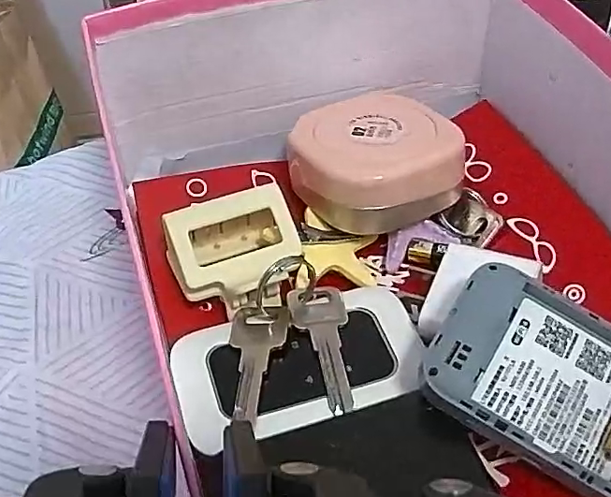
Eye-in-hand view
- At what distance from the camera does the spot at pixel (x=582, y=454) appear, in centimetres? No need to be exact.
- 22 centimetres
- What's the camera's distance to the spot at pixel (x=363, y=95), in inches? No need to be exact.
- 13 inches
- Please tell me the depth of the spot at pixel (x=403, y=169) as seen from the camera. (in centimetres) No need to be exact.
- 30 centimetres
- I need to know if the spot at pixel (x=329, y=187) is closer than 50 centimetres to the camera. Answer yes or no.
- yes
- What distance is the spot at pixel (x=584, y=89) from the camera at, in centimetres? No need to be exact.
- 29 centimetres
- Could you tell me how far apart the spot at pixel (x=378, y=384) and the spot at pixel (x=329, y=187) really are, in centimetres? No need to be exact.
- 9 centimetres
